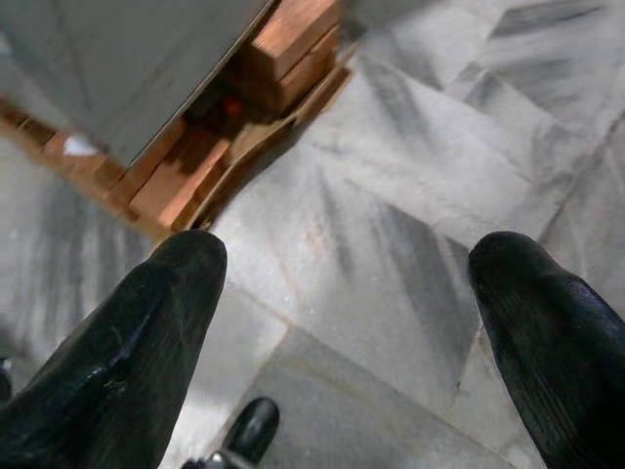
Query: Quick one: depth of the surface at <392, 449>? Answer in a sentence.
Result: It's roughly 25.9 inches from the lens.
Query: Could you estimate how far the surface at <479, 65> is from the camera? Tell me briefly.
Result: About 36.4 inches.
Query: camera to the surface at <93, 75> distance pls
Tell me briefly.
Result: 16.7 inches or so.
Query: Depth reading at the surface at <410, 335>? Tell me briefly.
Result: Somewhere near 28.3 inches.
